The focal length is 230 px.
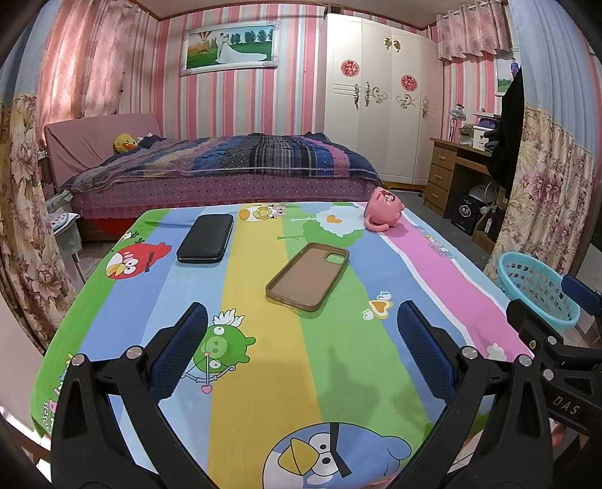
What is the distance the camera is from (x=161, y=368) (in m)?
0.06

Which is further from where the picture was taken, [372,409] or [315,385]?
[315,385]

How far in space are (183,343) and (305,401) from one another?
0.470 ft

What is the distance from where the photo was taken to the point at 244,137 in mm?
2257

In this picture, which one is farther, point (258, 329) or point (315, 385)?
point (258, 329)

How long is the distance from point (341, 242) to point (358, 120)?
2.36 metres

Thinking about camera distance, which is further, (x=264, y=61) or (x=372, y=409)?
(x=264, y=61)

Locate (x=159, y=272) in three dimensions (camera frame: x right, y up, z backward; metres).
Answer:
(-0.222, -0.052, -0.315)

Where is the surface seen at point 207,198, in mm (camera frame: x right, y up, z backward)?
(-496, 221, -1161)

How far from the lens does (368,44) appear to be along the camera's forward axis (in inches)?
73.27

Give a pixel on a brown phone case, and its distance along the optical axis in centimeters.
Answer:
(309, 275), 33.0 centimeters

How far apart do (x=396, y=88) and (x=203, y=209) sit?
8.780 feet

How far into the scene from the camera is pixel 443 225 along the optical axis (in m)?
1.78

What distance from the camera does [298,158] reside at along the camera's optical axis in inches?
45.95

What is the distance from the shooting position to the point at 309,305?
0.876 ft

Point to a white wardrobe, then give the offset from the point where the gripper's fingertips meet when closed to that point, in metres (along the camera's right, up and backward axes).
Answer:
(380,113), offset (0.907, 1.470, -2.132)

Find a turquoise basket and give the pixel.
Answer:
(536,292)

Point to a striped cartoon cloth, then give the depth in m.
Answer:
(263, 357), 0.211 m

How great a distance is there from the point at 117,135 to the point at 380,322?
2690 mm

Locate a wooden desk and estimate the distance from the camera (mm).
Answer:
[452, 177], 1755 mm

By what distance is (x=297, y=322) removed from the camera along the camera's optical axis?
0.26m

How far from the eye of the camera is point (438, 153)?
1918 millimetres

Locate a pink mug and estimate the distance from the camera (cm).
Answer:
(385, 209), 45.9 cm
